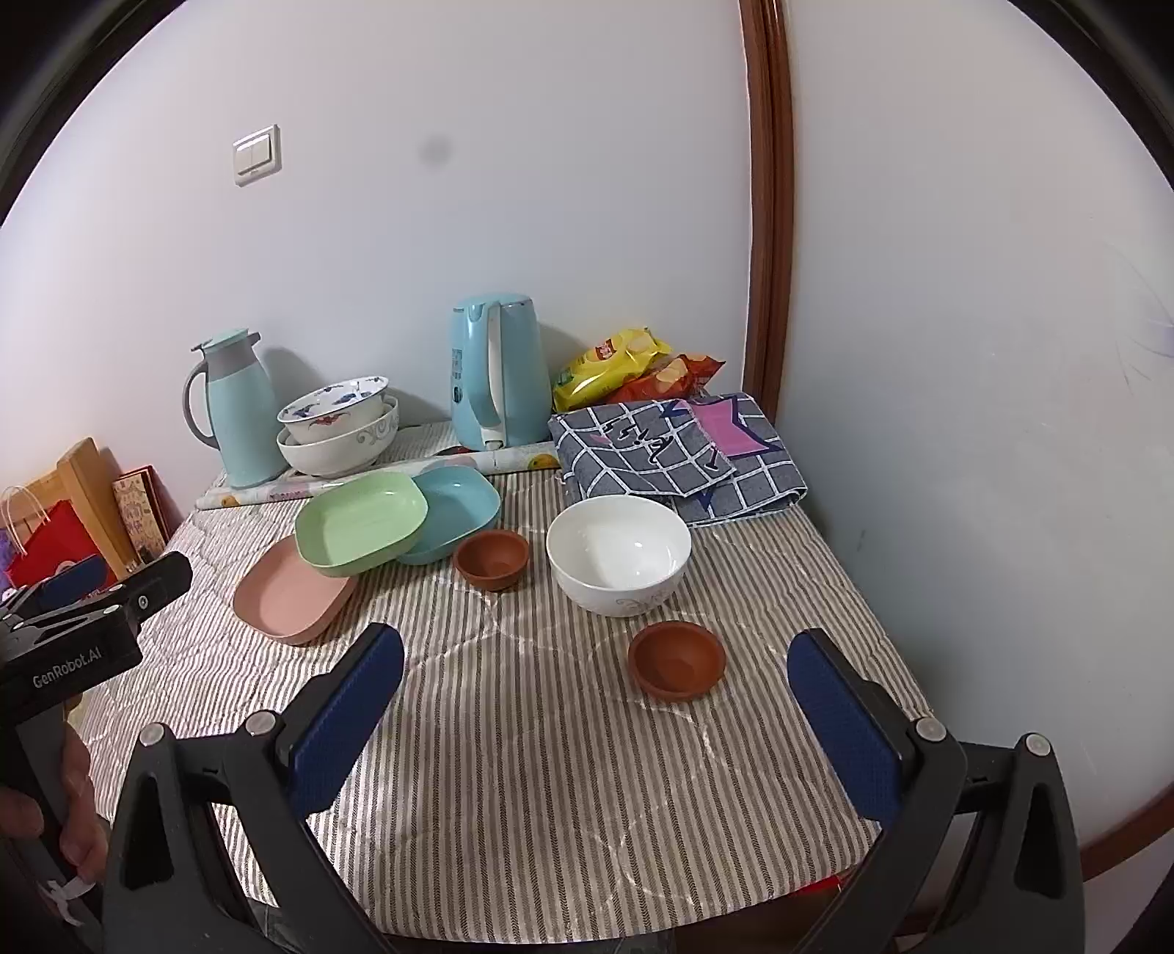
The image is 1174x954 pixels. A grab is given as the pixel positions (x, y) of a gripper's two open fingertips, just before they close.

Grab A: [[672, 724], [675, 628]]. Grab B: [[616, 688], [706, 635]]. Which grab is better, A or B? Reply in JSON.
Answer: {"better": "B", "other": "blocked"}

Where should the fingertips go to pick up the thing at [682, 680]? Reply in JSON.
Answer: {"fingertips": [[618, 662], [730, 682]]}

